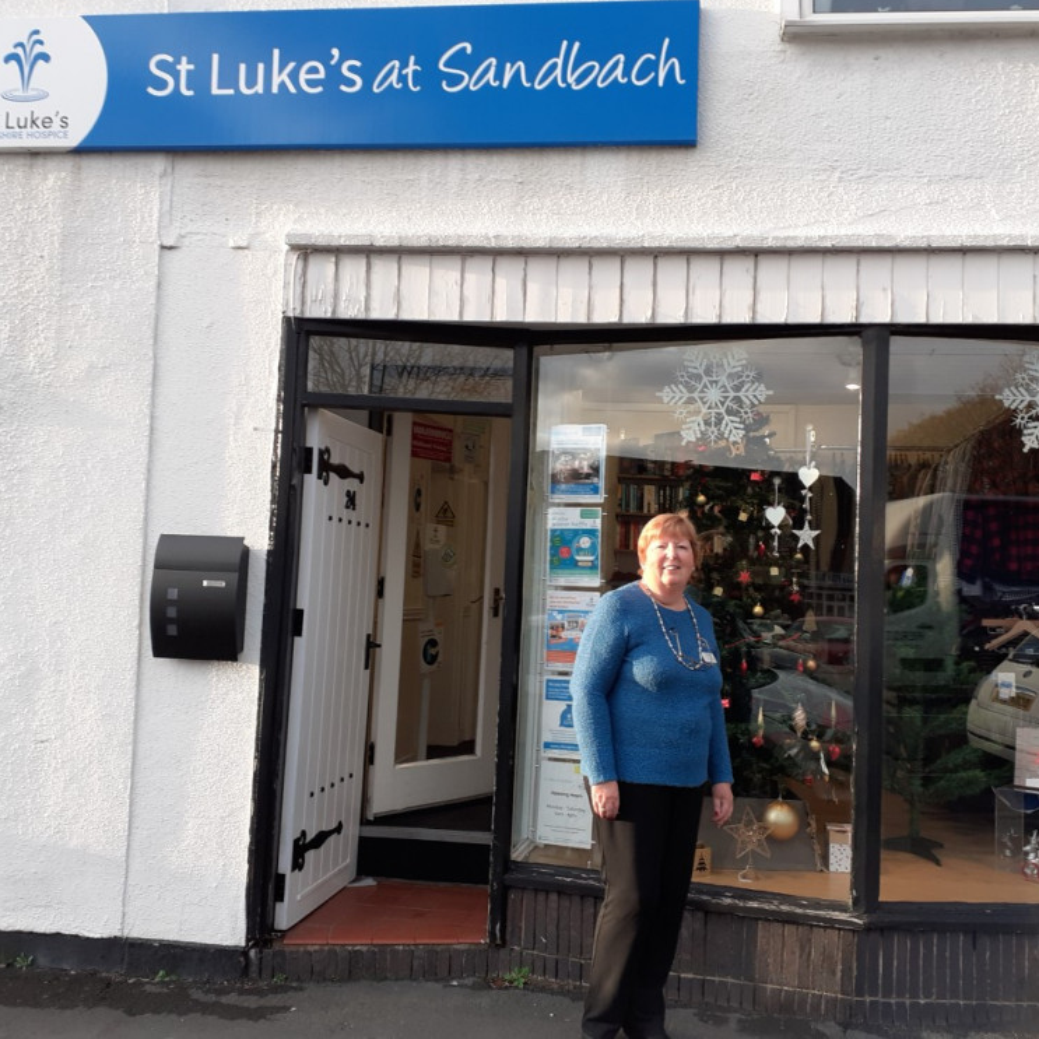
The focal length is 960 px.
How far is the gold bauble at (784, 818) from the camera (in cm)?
406.6
